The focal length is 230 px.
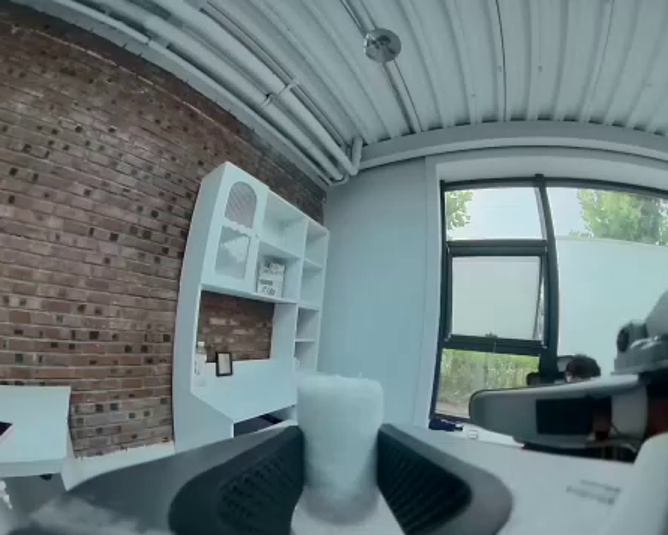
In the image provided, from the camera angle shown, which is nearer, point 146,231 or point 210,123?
point 146,231

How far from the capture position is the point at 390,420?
1471 mm

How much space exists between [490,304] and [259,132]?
7.521 ft

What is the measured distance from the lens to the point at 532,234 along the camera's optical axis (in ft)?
5.19

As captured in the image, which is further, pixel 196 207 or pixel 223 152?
pixel 223 152

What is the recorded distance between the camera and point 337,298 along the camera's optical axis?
196.0cm

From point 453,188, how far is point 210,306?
2259 mm

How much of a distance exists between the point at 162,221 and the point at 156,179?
0.770 ft

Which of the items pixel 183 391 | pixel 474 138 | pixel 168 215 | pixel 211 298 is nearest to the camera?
pixel 183 391

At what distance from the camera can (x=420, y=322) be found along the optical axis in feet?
5.21

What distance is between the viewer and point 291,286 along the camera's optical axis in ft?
5.03

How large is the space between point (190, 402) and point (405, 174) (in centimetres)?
227.6

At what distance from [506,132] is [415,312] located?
5.367 feet

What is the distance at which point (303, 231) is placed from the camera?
162.4 centimetres

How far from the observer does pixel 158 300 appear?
0.99m

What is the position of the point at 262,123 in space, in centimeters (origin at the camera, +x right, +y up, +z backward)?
(-50.3, 106.3, -152.1)

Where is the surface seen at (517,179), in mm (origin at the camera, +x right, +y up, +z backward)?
(1651, 869, -1731)

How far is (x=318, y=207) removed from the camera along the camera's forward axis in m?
2.29

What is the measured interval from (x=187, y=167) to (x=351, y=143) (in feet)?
4.98

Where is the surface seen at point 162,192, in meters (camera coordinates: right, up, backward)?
(-0.914, 0.439, -1.050)

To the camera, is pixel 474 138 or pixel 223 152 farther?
pixel 474 138

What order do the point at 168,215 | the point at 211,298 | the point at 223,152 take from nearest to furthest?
the point at 168,215 → the point at 211,298 → the point at 223,152

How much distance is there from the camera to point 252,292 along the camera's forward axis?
116.8 cm
